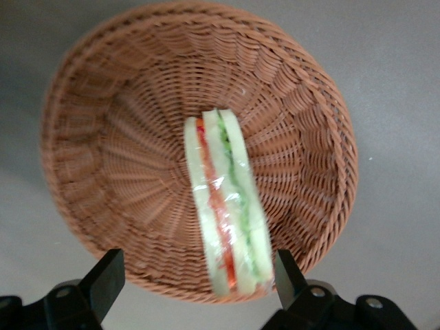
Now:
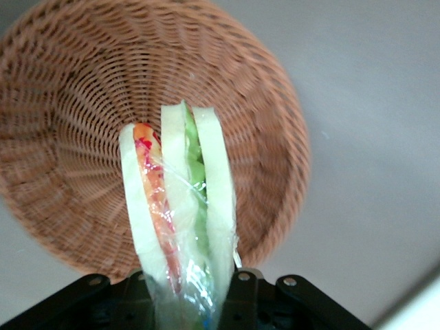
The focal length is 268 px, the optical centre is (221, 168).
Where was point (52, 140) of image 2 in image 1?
[100, 143]
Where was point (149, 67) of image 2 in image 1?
[203, 80]
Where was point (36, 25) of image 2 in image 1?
[104, 38]
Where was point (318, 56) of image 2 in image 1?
[372, 81]
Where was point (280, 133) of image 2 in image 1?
[329, 154]
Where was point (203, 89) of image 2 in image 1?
[254, 106]
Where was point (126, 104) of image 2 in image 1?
[176, 114]
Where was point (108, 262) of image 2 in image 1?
[140, 266]
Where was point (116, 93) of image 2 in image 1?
[167, 103]
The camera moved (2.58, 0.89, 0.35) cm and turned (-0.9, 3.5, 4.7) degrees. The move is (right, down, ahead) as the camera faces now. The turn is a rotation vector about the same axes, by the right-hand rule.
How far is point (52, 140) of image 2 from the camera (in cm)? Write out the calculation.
Match in image 1: (100, 143)
Lens distortion: small
Corrected for the turn = (100, 143) rotated by (0.9, -3.5, -4.7) degrees = (78, 149)
Parallax in x = 78 - 52 = 26 px
Pixels from centre = 78 - 221 = -143 px
Depth = (focal length * move right - pixels from centre * move ahead) / parallax = (268 * 2.58 - (-143) * 0.35) / 26 = (691.44 - (-50.05)) / 26 = 741.49 / 26 = 28.5 cm
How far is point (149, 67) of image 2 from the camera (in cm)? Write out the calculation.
Match in image 1: (203, 80)
Lens distortion: small
Corrected for the turn = (203, 80) rotated by (0.9, -3.5, -4.7) degrees = (179, 77)
Parallax in x = 179 - 149 = 30 px
Pixels from centre = 179 - 221 = -42 px
Depth = (focal length * move right - pixels from centre * move ahead) / parallax = (268 * 2.58 - (-42) * 0.35) / 30 = (691.44 - (-14.7)) / 30 = 706.14 / 30 = 23.5 cm
